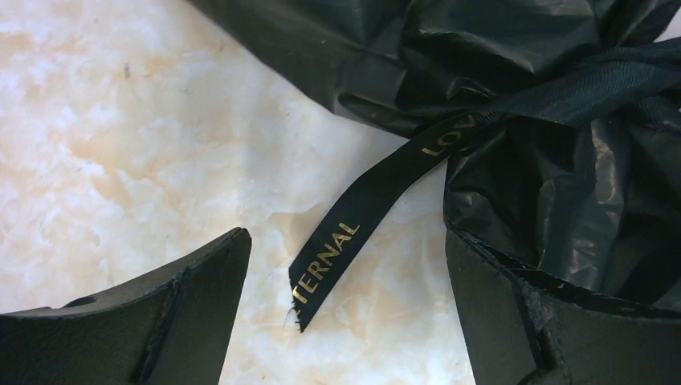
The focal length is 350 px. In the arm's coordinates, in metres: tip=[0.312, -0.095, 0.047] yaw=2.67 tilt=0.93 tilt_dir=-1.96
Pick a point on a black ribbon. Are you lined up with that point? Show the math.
Black ribbon: pixel (620, 78)
Spot straight below the gripper: (351, 233)
Offset right in the picture ≈ 0.093 m
Offset up in the picture ≈ 0.054 m
Picture right, in the arm's axes = (cos(yaw), sin(yaw)) = (cos(2.67), sin(2.67)) = (-0.891, 0.454)
Picture up, in the arm's axes = (-sin(yaw), cos(yaw)) = (-0.454, -0.891)
Move = offset right × picture right + offset up × picture up = 0.093 × (-0.891, 0.454) + 0.054 × (-0.454, -0.891) = (-0.107, -0.006) m
Goal = tip + move = (0.312, -0.095) + (-0.107, -0.006) = (0.205, -0.101) m
Length of the move = √((-0.107)² + (-0.006)²) = 0.107 m
Lined up (within 0.02 m)? 0.107 ≥ 0.02, so no
